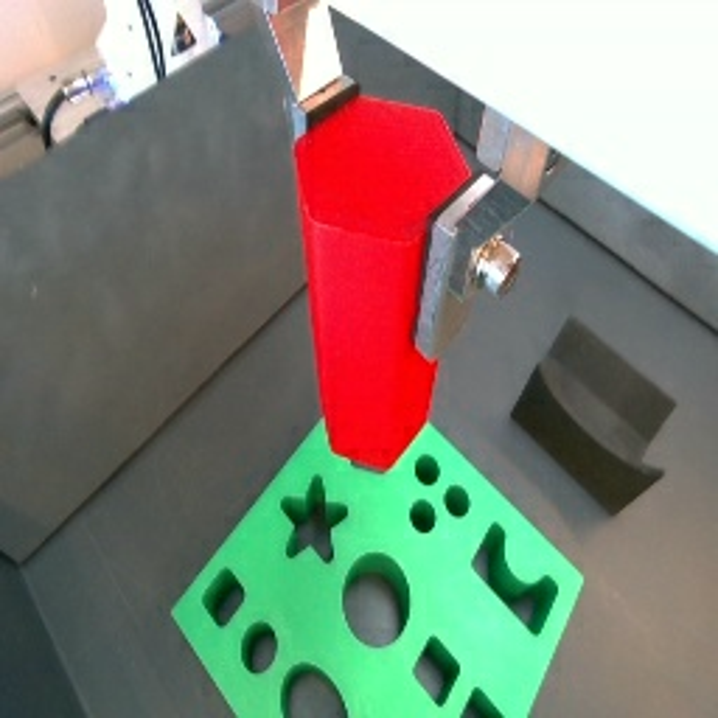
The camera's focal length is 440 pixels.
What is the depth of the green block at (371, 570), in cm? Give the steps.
True size ≈ 29.8 cm
Edge pixels: (203, 570), (576, 570)
Apparent size = 576 − 203 = 373 px
Distance from the camera = focal length × true size / apparent size = 440 × 29.8 / 373 = 35.2 cm
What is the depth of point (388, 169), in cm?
12.5
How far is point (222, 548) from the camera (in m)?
0.352
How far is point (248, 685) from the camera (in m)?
0.312
